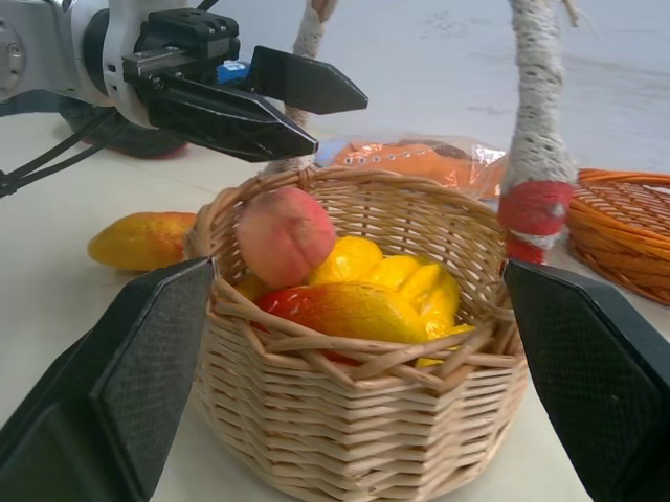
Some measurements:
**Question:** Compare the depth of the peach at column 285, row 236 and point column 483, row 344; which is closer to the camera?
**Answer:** point column 483, row 344

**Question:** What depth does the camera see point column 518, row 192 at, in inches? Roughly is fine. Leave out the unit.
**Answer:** 6

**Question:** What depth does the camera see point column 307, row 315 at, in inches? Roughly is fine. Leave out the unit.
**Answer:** 9

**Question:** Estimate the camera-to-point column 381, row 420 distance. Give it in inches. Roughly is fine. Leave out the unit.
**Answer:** 6

